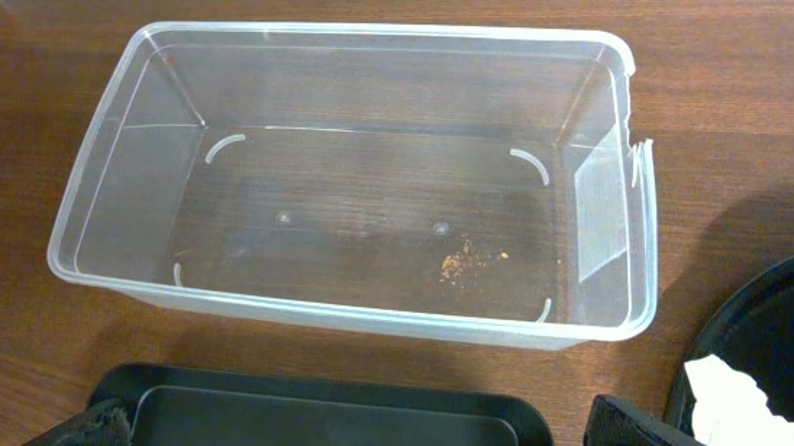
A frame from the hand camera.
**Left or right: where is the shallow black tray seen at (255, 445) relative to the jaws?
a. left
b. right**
a

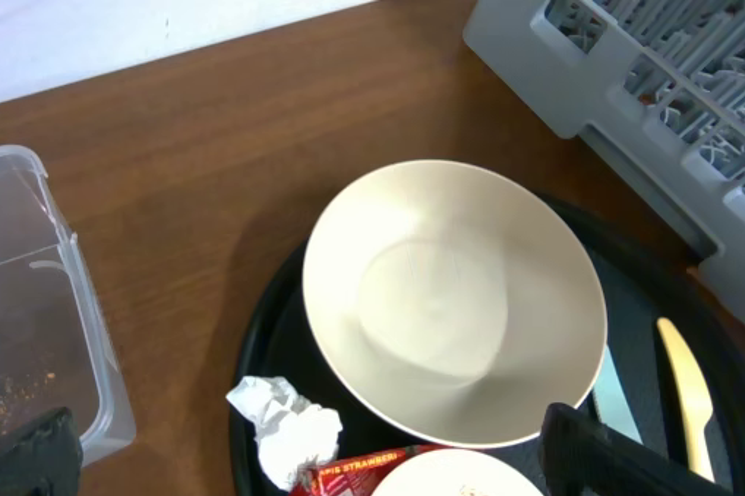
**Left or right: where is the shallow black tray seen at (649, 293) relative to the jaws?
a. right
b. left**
a

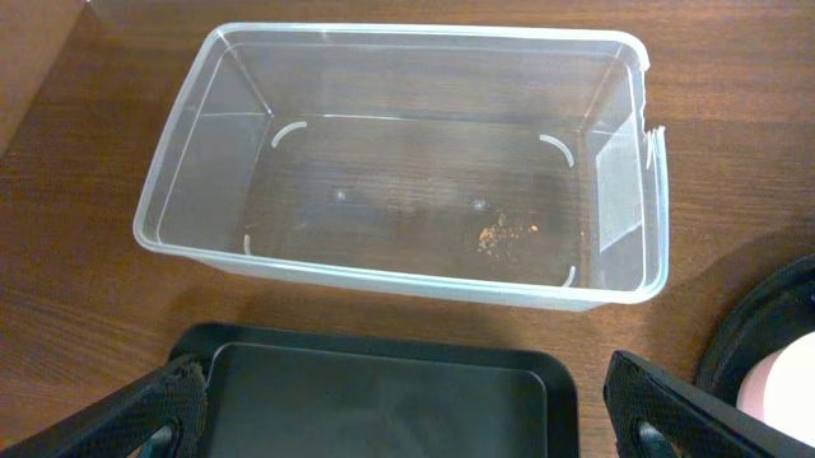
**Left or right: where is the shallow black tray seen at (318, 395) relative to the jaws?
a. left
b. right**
a

